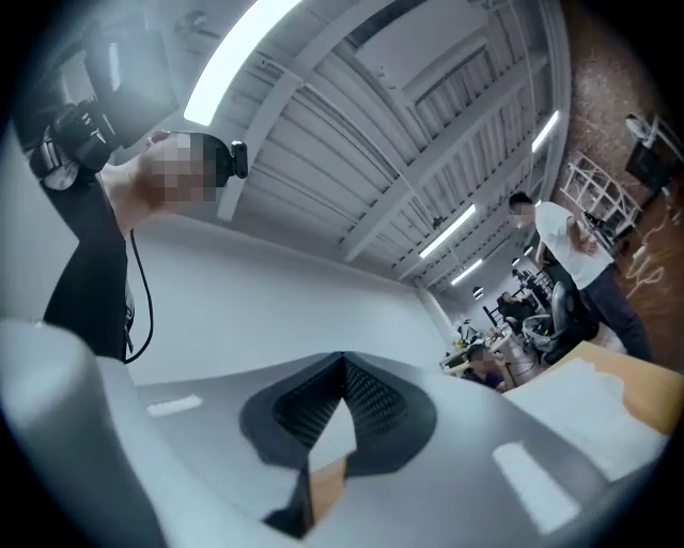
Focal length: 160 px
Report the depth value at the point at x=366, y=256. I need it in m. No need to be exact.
3.0 metres
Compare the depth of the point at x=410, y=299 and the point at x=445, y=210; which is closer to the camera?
The point at x=445, y=210
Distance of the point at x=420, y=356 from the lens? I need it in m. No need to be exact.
2.3 metres
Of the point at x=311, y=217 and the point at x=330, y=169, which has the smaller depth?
The point at x=330, y=169
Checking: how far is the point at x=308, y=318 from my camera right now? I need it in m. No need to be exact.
1.5 metres
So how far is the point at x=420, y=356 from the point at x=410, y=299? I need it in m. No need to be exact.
1.6 metres
